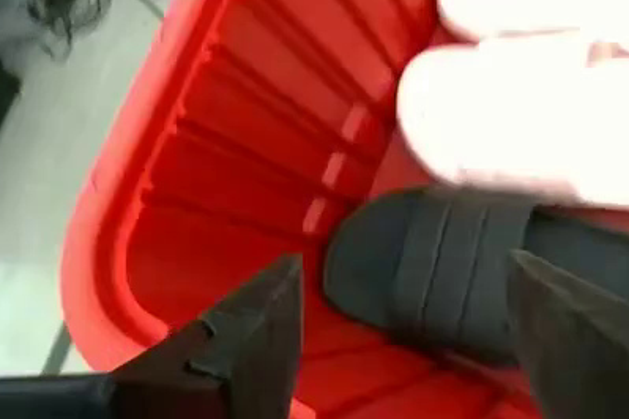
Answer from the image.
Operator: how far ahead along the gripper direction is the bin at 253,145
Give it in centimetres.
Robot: 14.0 centimetres
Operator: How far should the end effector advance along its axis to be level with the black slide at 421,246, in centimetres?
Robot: 16.2 centimetres
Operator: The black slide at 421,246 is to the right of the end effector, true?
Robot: yep
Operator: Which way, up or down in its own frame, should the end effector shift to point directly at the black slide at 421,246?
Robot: down
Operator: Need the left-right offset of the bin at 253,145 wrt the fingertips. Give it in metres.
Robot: left by 0.061 metres
